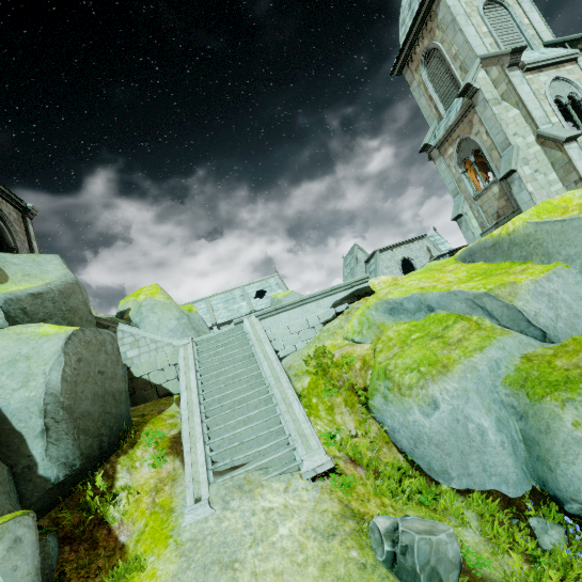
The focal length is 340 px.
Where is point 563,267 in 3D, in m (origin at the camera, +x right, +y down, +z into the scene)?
(7.36, -0.61, 9.00)

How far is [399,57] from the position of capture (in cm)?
2185

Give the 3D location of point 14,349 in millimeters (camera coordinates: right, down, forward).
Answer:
(-6076, 1320, 7697)

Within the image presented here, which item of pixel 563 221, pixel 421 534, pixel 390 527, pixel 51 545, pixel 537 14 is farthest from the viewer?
pixel 537 14

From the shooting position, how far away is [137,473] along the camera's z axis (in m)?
8.11

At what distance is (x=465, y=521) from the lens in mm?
6606

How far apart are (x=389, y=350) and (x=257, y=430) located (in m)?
4.35

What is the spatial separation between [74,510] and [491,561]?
834cm

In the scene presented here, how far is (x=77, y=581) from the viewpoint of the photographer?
5.91 metres

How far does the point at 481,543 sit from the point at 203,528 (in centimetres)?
533

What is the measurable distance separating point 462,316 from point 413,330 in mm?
1448

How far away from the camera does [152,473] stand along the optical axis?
26.6 feet

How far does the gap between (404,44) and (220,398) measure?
23.0m

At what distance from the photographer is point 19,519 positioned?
5.31 m

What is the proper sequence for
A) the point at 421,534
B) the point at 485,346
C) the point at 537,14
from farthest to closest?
the point at 537,14
the point at 485,346
the point at 421,534

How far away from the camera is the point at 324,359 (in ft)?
36.5

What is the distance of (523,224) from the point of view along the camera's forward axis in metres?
10.3

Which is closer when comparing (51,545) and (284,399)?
(51,545)

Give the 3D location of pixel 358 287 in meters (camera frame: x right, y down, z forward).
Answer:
(2.94, -0.09, 14.78)

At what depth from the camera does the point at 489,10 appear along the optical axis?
59.2ft

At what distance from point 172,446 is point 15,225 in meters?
13.9
